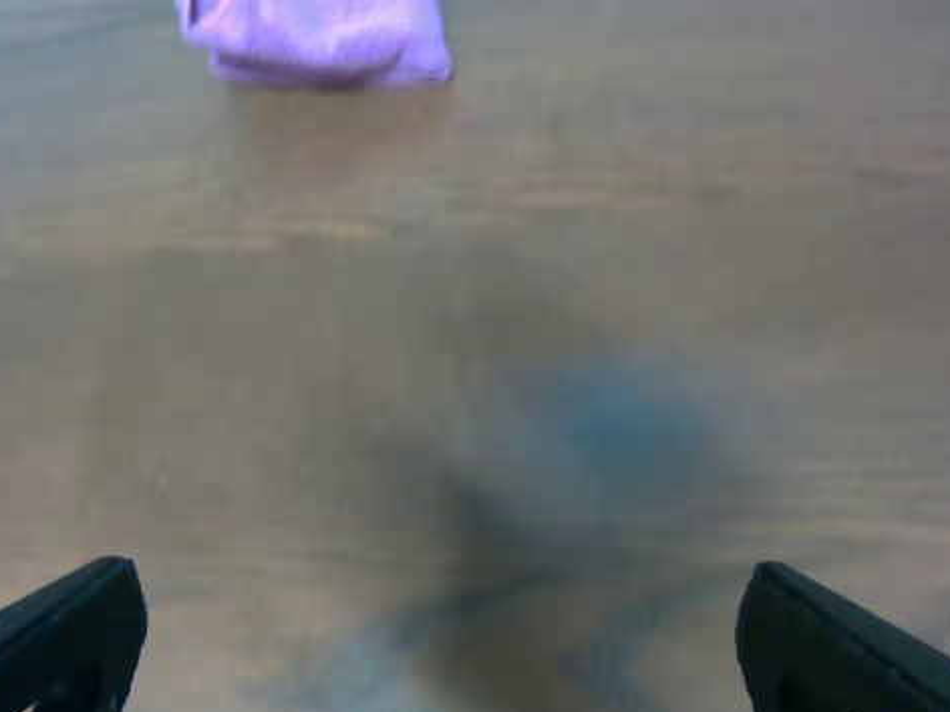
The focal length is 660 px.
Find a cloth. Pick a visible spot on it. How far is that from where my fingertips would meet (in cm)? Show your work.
Where the fingertips would meet: at (428, 594), depth ≈ 9.5 cm
Cloth: at (278, 41), depth ≈ 37.1 cm
Ahead = object depth - fingertip depth = 37.1 - 9.5 = 27.6 cm
Right of the fingertips ≈ -8.8 cm
Down from the fingertips ≈ -21.8 cm
Total distance = sqrt(ahead^2 + right^2 + down^2) = sqrt(27.6^2 + (-8.8)^2 + (-21.8)^2) = 36.3 cm
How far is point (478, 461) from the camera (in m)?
0.279
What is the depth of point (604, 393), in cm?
28.8
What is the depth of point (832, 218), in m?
0.320
